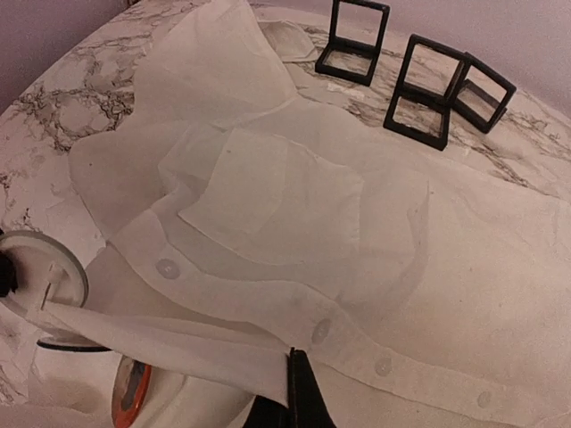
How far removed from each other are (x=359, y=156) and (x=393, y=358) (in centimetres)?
17.4

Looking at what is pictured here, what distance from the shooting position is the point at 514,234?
234 mm

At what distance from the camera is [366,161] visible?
26.9cm

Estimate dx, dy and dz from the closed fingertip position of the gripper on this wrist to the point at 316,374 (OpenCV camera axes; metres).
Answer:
(0.024, 0.056, 0.091)

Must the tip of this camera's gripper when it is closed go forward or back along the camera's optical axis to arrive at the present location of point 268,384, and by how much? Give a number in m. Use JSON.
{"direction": "back", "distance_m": 0.020}

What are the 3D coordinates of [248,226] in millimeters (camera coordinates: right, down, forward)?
(-23, 11, 238)

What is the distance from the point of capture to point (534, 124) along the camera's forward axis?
0.316 metres

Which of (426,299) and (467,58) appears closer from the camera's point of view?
(426,299)

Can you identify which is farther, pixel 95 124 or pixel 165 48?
pixel 165 48

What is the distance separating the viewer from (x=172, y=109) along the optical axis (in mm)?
301

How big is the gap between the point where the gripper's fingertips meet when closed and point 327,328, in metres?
0.114

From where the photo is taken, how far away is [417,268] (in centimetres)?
22.1

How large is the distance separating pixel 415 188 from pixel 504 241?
0.336 ft

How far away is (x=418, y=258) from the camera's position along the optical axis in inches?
8.86

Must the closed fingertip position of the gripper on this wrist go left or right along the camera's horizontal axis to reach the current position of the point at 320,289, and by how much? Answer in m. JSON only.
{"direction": "right", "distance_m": 0.029}

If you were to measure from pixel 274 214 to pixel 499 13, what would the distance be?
17.63 inches

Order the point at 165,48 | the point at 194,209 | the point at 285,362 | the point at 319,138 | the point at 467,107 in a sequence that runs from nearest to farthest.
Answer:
the point at 285,362
the point at 194,209
the point at 319,138
the point at 467,107
the point at 165,48

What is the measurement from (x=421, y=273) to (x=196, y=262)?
171mm

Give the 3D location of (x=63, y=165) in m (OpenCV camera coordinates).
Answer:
(-0.237, -0.051, 0.281)

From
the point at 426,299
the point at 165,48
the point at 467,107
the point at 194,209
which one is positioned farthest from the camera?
the point at 165,48

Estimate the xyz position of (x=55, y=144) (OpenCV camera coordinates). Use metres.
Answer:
(-0.268, -0.080, 0.298)

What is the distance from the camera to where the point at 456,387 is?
0.566 ft

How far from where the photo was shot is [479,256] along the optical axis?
0.736ft

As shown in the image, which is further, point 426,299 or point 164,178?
point 164,178

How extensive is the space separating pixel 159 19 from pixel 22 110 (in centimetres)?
28.0

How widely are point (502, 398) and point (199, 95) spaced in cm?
39.9

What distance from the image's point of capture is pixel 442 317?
0.200 meters
